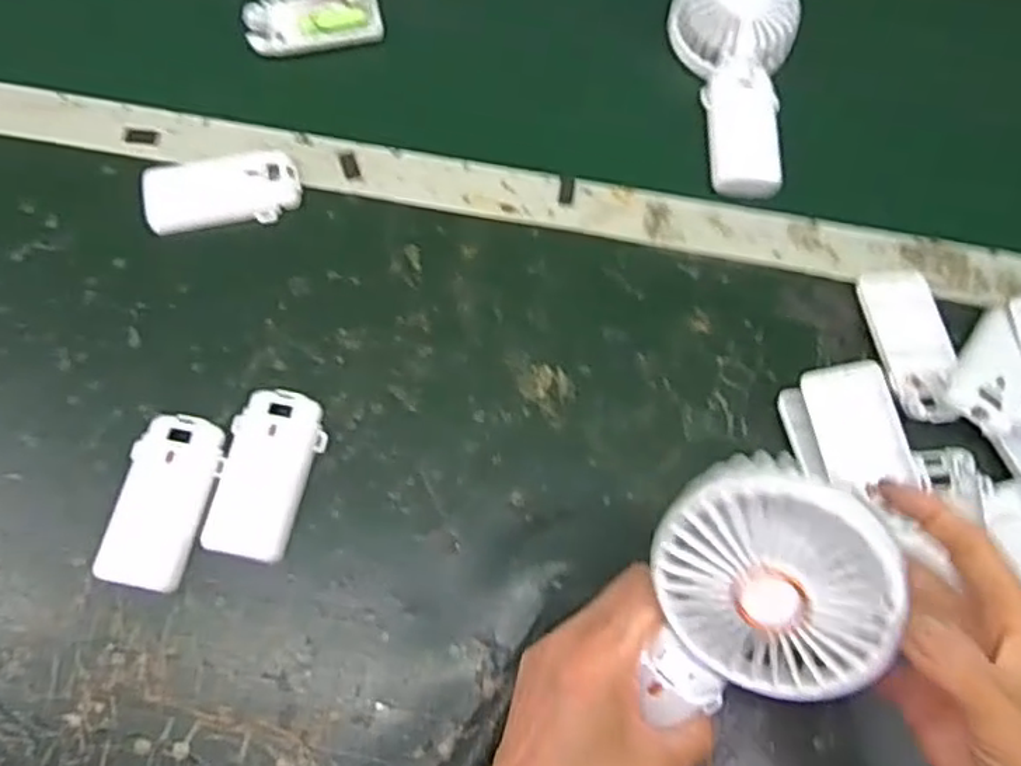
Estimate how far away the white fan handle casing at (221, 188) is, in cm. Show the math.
Endpoints: (141, 200), (300, 183)
Actual size ≈ 10.3 cm
Size in pixels = √((300 - 141)² + (200 - 183)²) = 160 px
Focal length ≈ 800 px
Depth = focal length · actual size / size in pixels = 800 · 10.3 / 160 = 51.5 cm
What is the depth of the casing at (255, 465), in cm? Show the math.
Endpoints: (291, 390), (243, 557)
Actual size ≈ 9.6 cm
Size in pixels = √((291 - 243)² + (557 - 390)²) = 174 px
Depth = focal length · actual size / size in pixels = 800 · 9.6 / 174 = 44.1 cm
